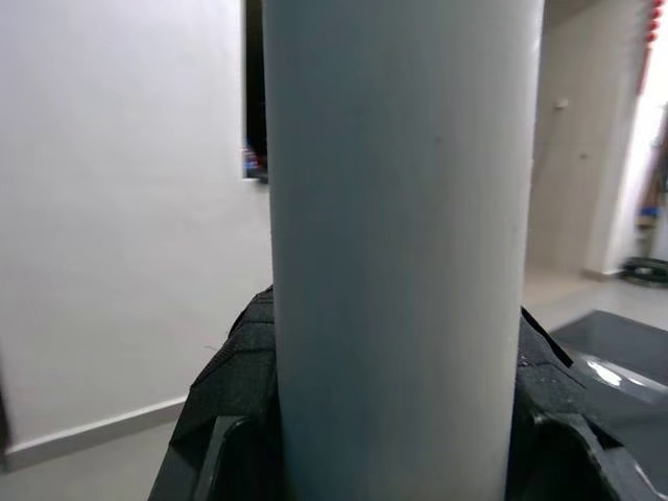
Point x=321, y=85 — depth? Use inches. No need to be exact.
2
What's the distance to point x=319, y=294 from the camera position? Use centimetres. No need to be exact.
6
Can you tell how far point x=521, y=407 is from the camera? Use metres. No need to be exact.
0.06
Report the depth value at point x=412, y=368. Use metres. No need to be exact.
0.05
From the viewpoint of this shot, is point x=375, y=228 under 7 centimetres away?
Yes
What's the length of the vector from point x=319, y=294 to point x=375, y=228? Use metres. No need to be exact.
0.01
